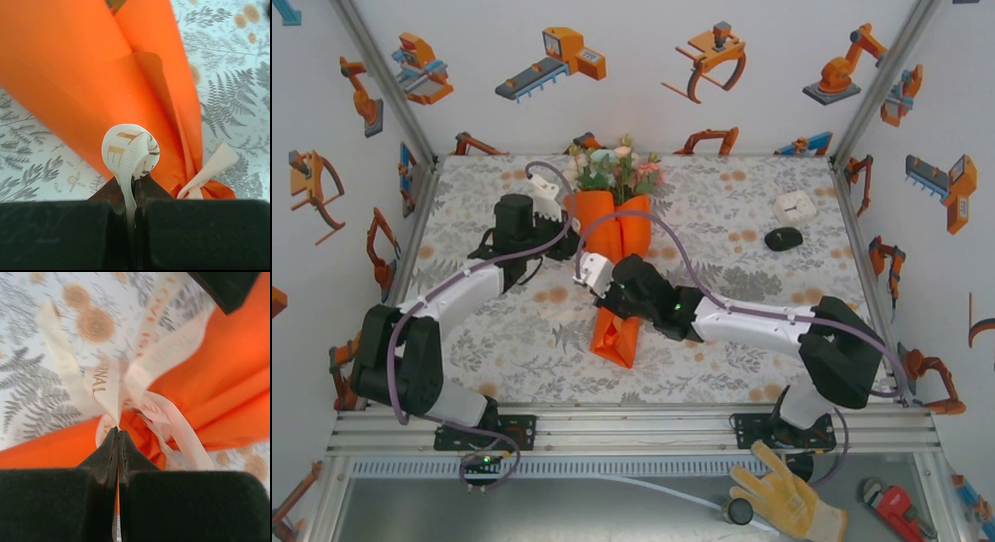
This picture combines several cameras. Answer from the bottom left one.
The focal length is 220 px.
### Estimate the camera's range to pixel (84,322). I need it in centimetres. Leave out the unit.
26.5

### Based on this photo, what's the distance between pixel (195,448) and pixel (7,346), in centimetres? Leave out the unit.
22.6

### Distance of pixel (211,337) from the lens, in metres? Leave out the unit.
0.235

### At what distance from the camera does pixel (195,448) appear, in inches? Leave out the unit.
8.2

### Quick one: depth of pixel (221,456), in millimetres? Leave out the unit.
302

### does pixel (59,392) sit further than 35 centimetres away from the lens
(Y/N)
N.

